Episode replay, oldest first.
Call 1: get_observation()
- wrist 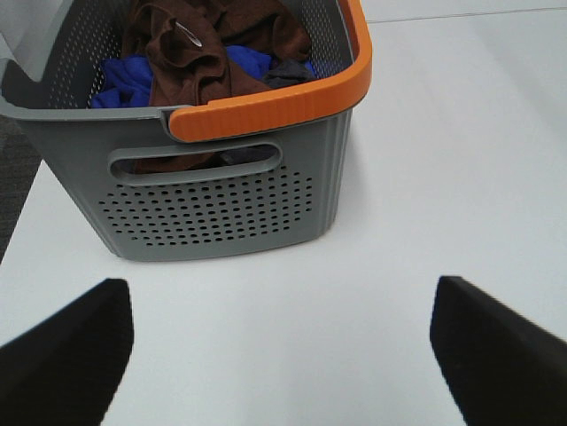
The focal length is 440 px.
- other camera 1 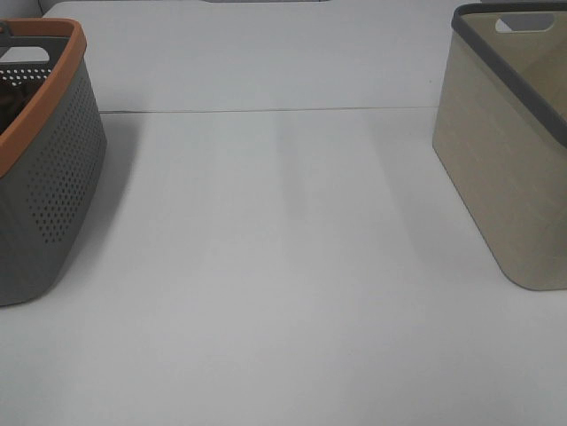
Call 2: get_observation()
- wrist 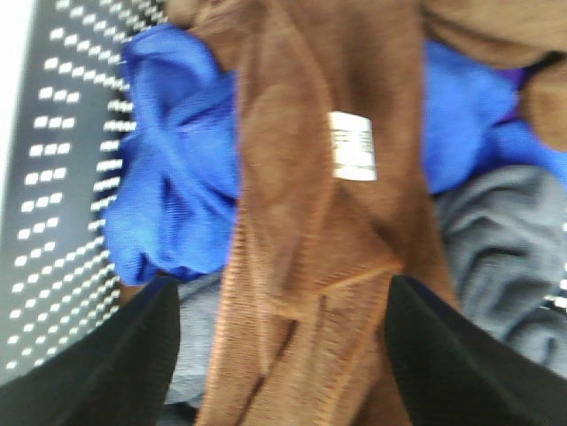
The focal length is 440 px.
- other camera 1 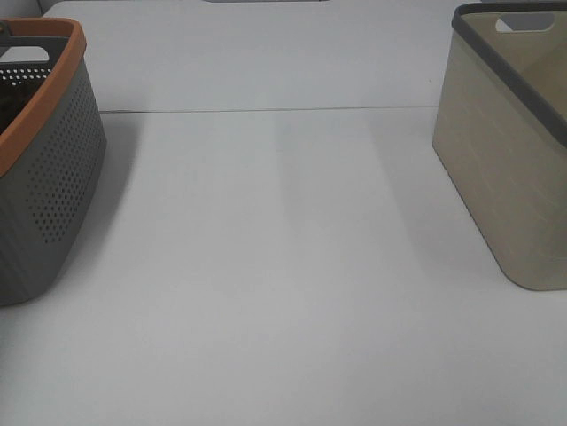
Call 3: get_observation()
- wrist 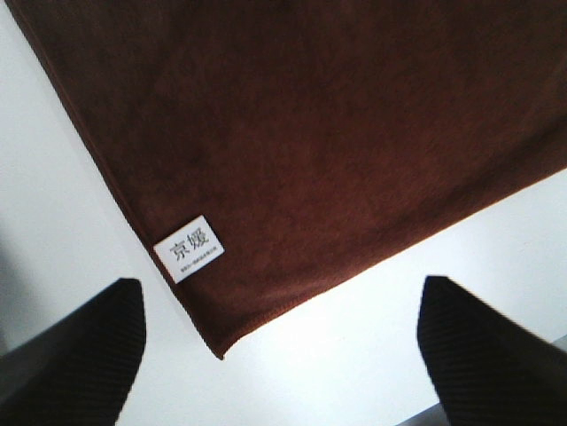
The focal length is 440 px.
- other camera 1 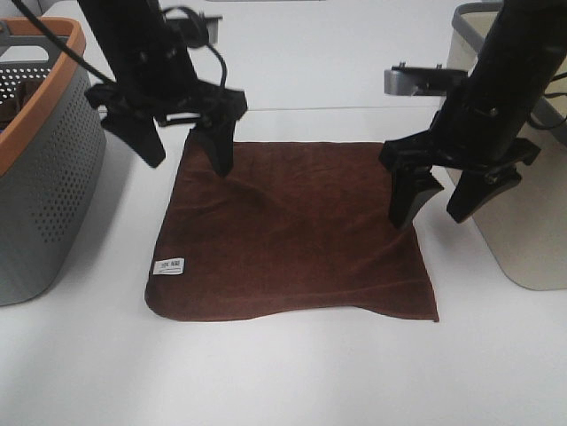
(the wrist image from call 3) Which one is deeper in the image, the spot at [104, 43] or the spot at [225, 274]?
spot at [225, 274]
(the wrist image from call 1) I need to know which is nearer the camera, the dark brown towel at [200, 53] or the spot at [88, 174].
spot at [88, 174]
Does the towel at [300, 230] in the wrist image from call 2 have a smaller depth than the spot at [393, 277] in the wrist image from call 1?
yep
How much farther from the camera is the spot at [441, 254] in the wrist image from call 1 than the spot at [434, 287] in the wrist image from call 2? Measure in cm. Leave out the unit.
21.0
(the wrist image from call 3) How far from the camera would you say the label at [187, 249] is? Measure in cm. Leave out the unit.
27.0
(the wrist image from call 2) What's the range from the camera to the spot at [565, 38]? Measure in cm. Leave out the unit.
18.8
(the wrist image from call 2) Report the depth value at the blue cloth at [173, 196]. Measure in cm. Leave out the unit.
21.7
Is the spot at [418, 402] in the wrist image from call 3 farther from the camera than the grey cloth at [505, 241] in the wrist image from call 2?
yep
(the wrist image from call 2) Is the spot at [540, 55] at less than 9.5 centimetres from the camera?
nope
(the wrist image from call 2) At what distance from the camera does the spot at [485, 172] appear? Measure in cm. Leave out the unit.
23.8
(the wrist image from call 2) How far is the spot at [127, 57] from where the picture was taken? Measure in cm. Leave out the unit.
20.2
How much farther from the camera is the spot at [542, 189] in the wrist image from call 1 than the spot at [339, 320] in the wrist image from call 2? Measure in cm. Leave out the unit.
27.7
